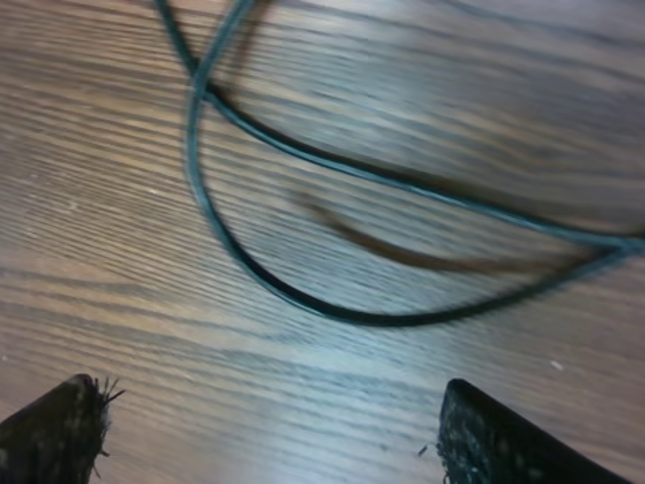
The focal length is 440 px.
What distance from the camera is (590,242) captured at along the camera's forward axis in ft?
0.453

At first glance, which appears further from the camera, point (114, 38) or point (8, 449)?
point (114, 38)

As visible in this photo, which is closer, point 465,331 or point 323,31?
point 323,31

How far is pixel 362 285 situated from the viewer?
0.162m

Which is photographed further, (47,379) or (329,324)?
(47,379)

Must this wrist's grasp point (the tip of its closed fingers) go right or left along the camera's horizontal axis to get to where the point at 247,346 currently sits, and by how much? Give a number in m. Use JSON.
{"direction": "left", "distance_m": 0.023}

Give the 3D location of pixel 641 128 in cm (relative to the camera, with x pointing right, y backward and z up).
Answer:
(8.4, -12.4, 3.0)

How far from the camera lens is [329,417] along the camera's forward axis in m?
0.191

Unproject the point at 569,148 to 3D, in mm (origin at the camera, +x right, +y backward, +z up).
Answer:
(69, -130, 26)

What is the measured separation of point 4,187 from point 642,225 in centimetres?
24.2

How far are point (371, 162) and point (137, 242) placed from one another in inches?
4.08

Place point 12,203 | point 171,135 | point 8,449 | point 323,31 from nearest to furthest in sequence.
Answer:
point 8,449 < point 323,31 < point 171,135 < point 12,203

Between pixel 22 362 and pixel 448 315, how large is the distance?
0.759 feet

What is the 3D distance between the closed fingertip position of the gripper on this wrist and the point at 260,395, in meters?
0.110

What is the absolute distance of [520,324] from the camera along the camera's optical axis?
0.154 meters

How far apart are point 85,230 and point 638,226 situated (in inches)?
7.92

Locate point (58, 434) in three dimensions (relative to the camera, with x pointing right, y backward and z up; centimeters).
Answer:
(-4.4, -6.8, -3.2)

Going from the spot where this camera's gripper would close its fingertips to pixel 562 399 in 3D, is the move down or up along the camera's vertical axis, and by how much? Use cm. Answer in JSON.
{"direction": "down", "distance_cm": 2.1}

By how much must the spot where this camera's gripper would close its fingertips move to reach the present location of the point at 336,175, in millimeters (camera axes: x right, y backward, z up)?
(14, -53, 57)

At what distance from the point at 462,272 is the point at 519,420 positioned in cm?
7.8

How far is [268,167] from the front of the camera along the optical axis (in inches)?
5.98

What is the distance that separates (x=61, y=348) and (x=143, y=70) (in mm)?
157

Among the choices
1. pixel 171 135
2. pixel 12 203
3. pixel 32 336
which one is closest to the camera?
pixel 171 135

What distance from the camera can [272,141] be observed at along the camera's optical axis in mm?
143

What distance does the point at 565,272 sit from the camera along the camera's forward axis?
0.144 metres

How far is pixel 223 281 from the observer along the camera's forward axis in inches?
6.91

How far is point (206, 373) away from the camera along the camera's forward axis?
19.9cm
